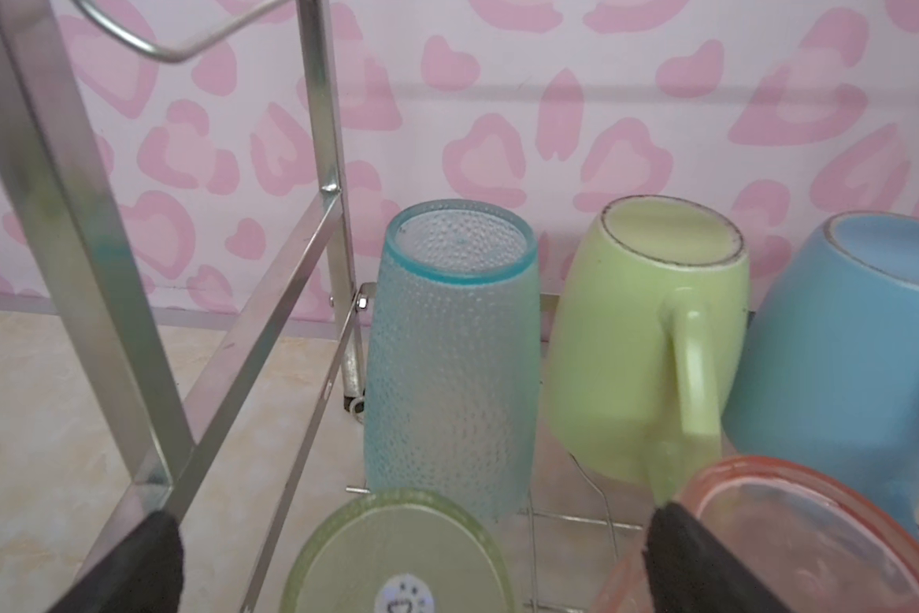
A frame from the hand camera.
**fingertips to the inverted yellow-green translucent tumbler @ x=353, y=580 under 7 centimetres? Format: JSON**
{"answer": true}

